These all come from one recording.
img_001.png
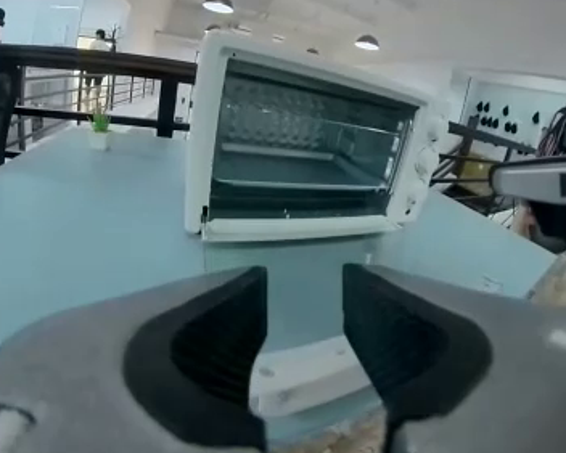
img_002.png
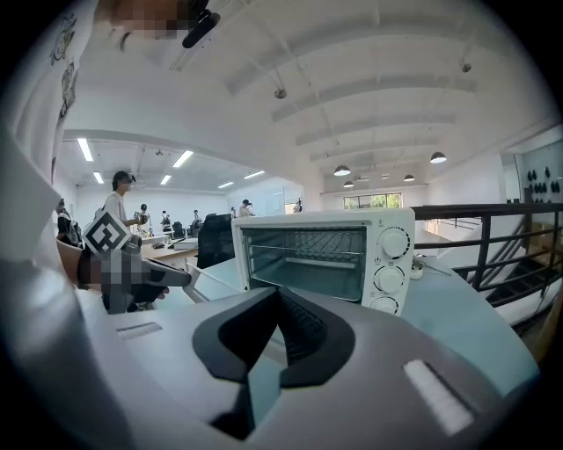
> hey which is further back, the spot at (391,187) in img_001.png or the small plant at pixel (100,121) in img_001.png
small plant at pixel (100,121) in img_001.png
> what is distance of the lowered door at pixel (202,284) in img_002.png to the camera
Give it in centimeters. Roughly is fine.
50
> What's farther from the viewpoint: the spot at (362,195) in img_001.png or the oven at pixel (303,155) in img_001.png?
oven at pixel (303,155) in img_001.png
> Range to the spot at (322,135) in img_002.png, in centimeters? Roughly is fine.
364
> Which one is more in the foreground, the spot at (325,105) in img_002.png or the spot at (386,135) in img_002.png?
spot at (325,105) in img_002.png
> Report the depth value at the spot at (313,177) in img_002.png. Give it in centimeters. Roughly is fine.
539
